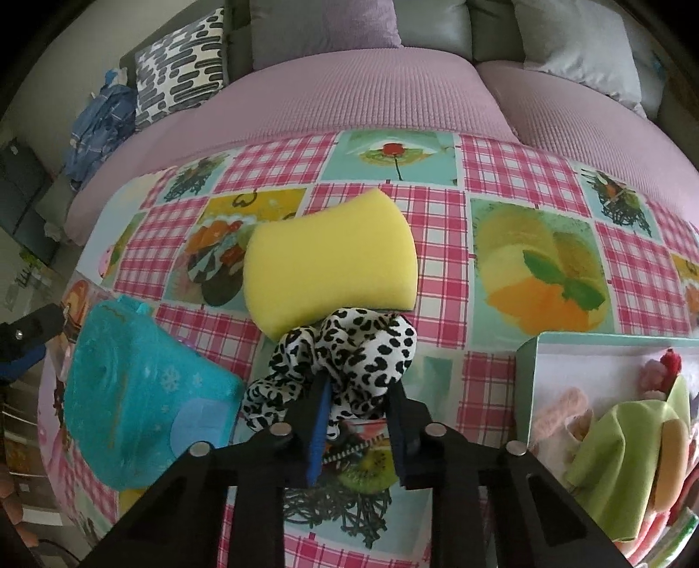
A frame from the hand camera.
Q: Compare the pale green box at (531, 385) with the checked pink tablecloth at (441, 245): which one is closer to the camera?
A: The pale green box, it seems.
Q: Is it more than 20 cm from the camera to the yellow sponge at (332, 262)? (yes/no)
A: No
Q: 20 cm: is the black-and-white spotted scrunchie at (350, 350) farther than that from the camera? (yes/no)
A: No
